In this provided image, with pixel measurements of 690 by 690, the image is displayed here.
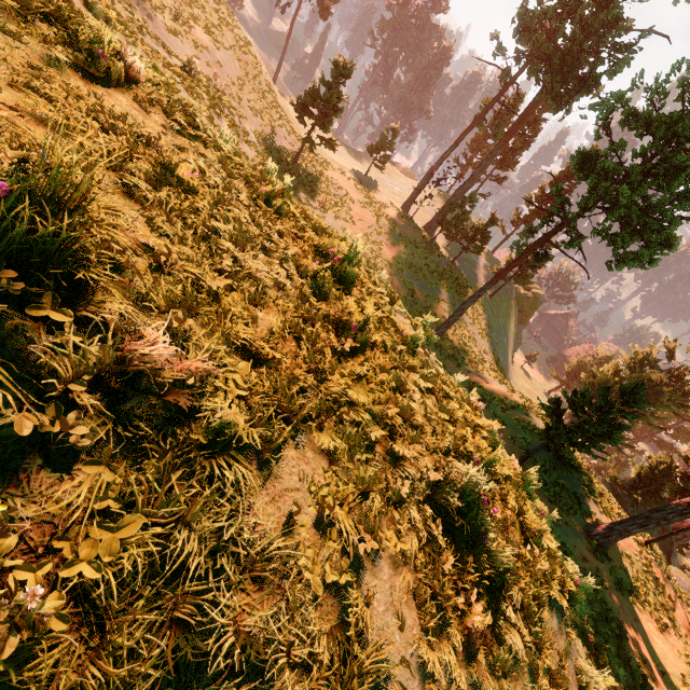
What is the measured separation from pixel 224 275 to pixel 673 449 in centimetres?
7636

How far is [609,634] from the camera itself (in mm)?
10273

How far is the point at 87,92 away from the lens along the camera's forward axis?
2.71 meters

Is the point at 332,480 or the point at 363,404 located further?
the point at 363,404

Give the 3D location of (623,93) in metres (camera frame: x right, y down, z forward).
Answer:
(12.71, -11.48, 15.73)

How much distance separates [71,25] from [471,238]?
37.2m

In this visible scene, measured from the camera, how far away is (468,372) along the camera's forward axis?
25391 millimetres

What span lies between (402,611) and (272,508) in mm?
1311

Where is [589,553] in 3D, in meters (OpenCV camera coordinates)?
(9.57, 8.18, 13.52)

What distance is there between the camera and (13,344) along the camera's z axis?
120 cm

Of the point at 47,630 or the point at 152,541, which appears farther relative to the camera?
the point at 152,541

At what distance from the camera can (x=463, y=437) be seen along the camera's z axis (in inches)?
172

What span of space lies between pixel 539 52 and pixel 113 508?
132 ft

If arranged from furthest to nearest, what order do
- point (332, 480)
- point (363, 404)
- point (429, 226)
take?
point (429, 226), point (363, 404), point (332, 480)

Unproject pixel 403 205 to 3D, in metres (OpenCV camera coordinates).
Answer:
(6.59, -15.66, 38.69)

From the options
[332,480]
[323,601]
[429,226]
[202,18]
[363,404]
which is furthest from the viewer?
[429,226]

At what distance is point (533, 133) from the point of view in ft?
145

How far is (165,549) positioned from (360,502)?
1408 mm

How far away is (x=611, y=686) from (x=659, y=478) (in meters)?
25.9

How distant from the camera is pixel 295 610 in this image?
1.58 meters

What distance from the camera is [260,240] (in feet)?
10.7

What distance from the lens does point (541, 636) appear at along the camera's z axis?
3600 mm

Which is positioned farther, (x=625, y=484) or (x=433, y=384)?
(x=625, y=484)
